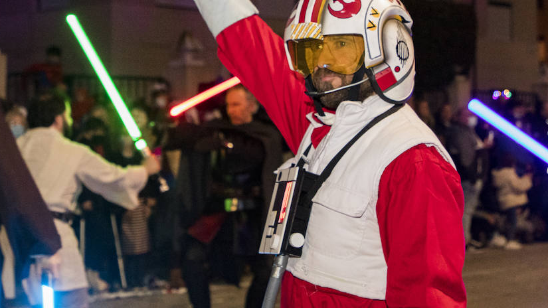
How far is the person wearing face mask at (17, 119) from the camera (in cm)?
871.9
